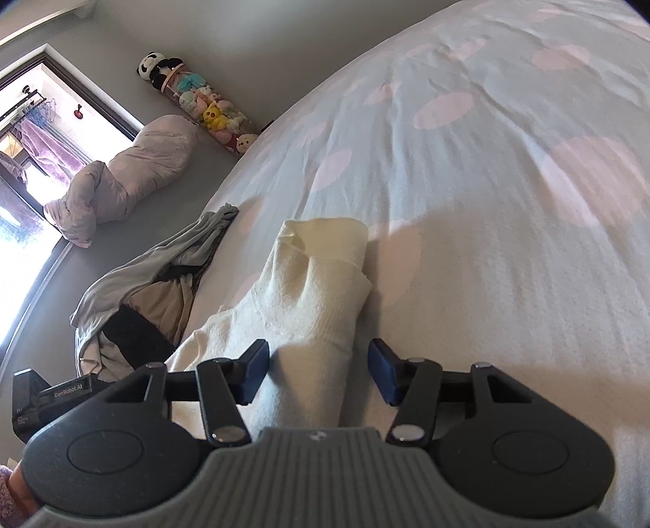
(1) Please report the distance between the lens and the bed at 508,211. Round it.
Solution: about 14 centimetres
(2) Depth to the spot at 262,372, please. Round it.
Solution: about 12 centimetres
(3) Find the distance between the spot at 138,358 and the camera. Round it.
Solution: about 35 centimetres
